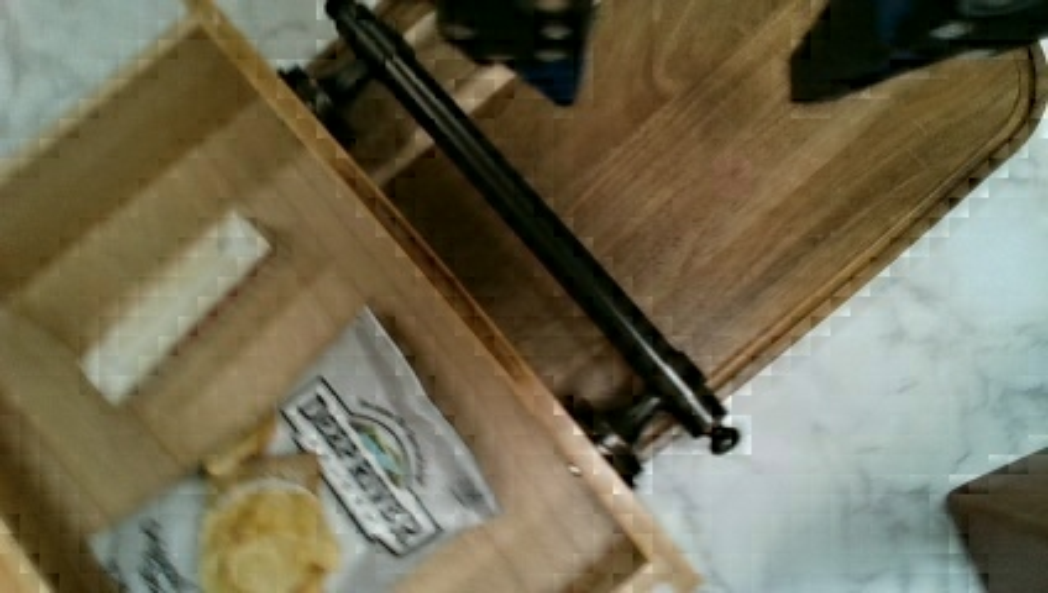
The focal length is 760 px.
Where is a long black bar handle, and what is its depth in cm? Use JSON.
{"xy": [671, 376], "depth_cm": 35.4}
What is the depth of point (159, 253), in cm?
43.2
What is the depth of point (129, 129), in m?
0.398
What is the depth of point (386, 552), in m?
0.371
